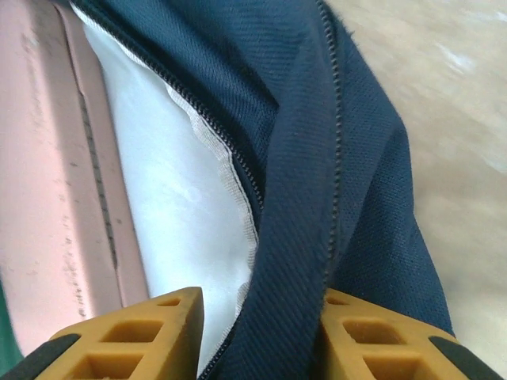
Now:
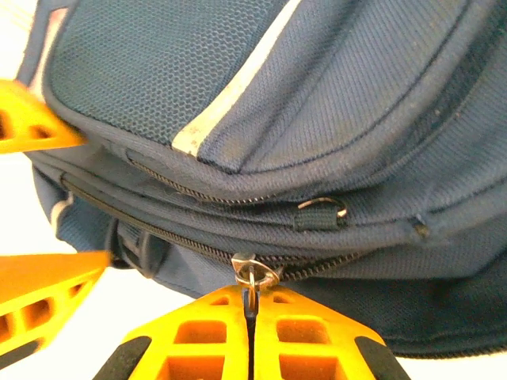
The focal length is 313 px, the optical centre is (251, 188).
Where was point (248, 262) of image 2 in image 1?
moved
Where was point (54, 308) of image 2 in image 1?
out of view
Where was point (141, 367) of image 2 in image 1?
on the gripper
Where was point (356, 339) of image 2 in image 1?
on the gripper
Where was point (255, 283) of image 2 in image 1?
moved
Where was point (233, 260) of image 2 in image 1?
moved
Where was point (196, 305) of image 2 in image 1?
on the gripper
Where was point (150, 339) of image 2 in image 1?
on the gripper
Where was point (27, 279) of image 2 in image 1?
out of view
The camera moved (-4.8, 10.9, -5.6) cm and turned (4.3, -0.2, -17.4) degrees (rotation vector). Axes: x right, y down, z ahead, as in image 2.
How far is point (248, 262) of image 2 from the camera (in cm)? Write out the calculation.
Match in image 1: it moved, so can't triangulate
Depth by eye ≈ 8.9 cm
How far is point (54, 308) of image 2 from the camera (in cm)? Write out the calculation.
Match in image 1: out of view, so can't triangulate
Depth by eye ≈ 12.0 cm
